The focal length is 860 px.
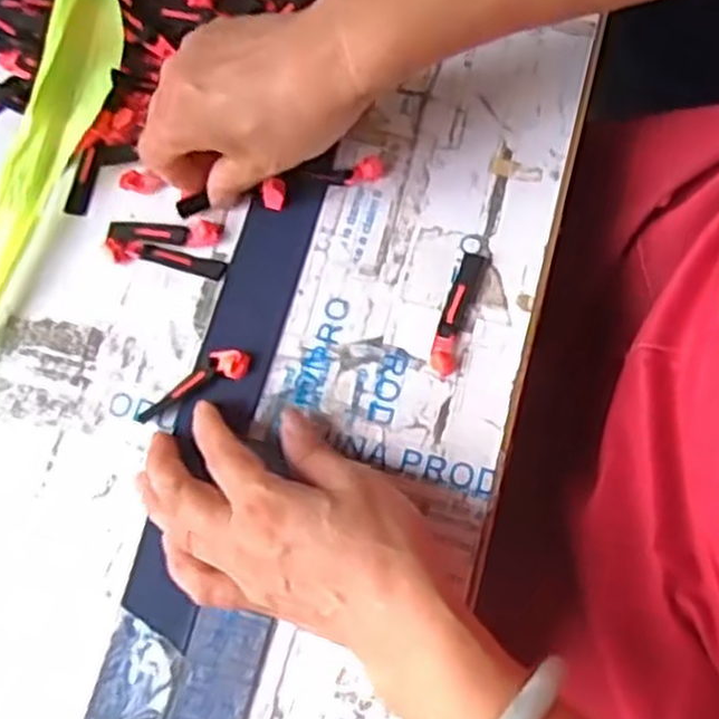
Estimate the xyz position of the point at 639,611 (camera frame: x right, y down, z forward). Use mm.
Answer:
(142, 127, 428)

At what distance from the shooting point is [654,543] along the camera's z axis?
42.6cm

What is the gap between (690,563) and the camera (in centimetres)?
41.5

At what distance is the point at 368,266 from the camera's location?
0.461 meters

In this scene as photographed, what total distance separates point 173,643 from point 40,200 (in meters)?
0.240

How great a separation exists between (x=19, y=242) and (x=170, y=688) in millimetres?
239

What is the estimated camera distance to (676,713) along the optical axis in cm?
41.1

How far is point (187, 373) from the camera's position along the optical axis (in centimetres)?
46.0

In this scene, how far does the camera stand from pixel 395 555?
36.8 centimetres

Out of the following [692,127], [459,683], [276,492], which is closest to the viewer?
[459,683]

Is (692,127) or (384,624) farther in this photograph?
(692,127)

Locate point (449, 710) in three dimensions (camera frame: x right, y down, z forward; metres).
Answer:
(0.037, 0.138, 0.345)

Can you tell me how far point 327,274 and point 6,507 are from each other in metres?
0.200

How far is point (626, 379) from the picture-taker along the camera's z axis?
456mm

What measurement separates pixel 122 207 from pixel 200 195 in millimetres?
48

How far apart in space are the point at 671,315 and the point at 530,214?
3.76 inches

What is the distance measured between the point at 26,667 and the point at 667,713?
31.1 centimetres

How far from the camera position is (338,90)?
14.92 inches

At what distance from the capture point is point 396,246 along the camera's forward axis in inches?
18.13

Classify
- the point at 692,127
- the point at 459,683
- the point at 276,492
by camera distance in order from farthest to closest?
the point at 692,127 > the point at 276,492 > the point at 459,683

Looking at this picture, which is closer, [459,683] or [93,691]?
[459,683]

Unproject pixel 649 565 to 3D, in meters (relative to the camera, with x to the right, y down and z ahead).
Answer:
(0.147, 0.104, 0.426)

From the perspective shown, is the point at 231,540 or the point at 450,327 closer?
the point at 231,540
